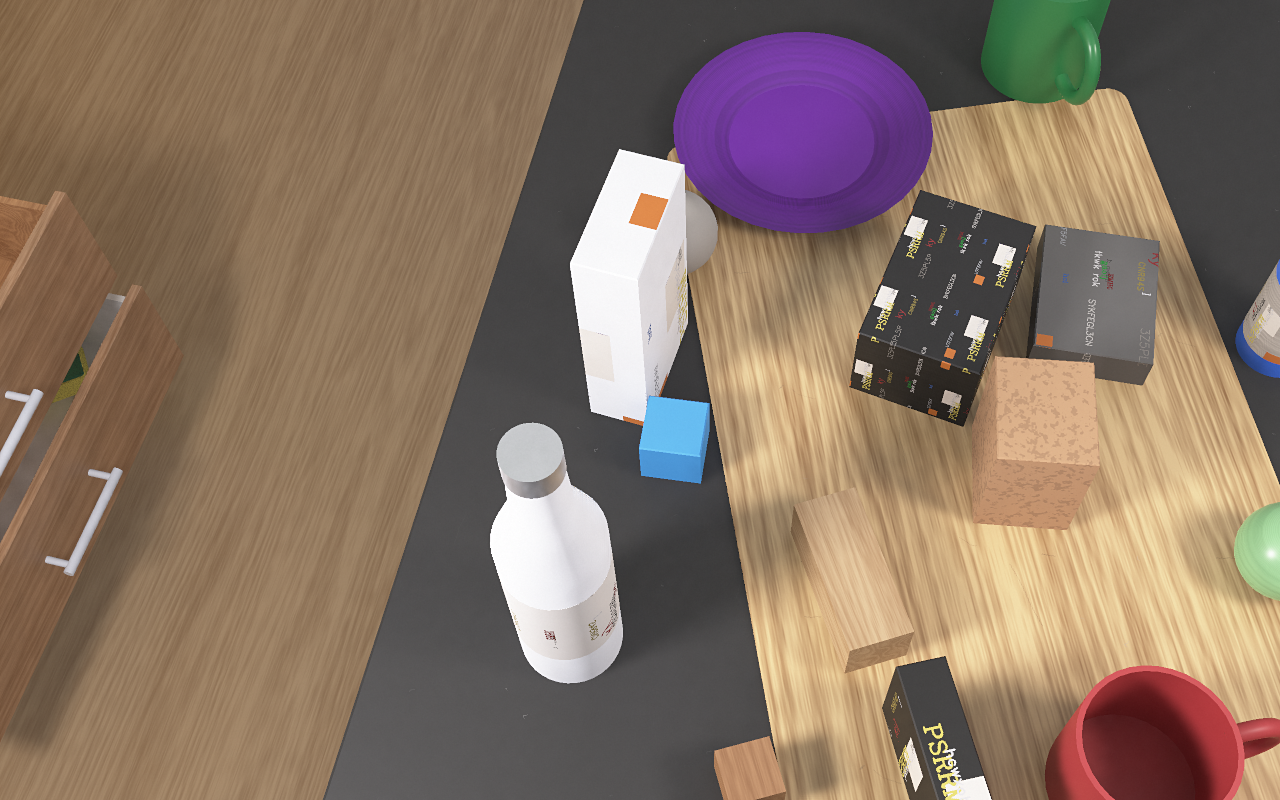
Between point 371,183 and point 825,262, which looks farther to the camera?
point 371,183

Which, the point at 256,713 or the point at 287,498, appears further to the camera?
the point at 287,498

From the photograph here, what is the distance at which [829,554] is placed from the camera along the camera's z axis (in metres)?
0.826

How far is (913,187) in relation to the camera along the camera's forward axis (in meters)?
0.998

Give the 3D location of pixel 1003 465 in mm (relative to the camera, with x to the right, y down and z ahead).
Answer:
(201, 36, 805)

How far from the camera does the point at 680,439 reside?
869mm

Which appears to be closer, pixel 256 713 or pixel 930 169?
pixel 930 169

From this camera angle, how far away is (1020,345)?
93.3 centimetres

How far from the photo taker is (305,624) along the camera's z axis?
1.791 meters

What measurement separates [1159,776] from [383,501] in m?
1.243

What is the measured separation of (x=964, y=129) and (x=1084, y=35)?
0.350 ft

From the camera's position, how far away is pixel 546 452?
25.57 inches

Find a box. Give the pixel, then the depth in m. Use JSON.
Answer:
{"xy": [940, 307], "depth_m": 0.872}

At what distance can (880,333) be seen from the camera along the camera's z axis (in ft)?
2.837

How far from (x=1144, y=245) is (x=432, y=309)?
4.069 ft

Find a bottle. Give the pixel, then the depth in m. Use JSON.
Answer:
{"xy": [554, 560], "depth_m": 0.702}

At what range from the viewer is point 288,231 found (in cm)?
208.9

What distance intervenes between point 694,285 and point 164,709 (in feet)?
3.558

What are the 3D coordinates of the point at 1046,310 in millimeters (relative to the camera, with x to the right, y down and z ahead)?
(255, -56, 913)
